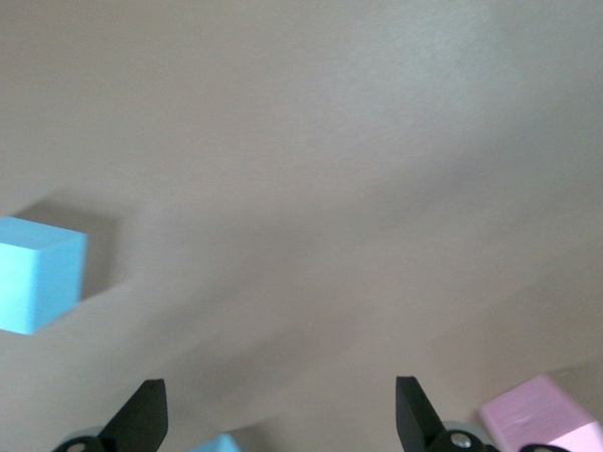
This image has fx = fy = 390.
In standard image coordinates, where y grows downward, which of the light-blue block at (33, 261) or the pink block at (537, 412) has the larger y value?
the pink block
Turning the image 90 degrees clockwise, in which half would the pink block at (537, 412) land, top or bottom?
bottom
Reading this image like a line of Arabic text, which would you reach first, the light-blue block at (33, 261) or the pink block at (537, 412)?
the pink block
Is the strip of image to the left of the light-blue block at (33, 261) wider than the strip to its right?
no
